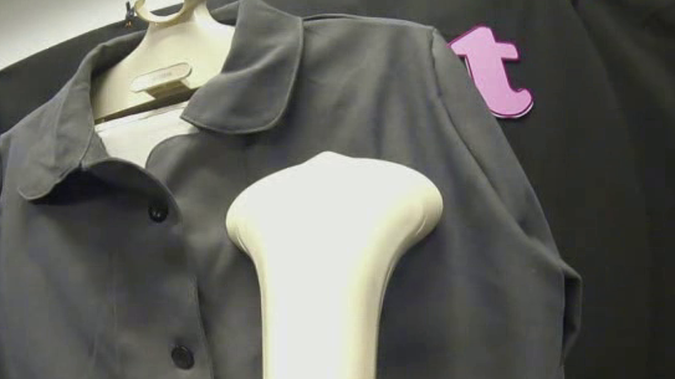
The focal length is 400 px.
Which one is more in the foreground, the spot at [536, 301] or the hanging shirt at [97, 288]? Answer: The spot at [536, 301]
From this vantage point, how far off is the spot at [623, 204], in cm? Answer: About 80.6 centimeters
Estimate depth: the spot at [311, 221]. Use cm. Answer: About 13.9 centimeters
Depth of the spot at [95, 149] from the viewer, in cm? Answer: About 22.3 centimeters
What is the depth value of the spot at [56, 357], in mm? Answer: About 194 millimeters
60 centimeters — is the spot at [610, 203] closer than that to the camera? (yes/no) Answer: No
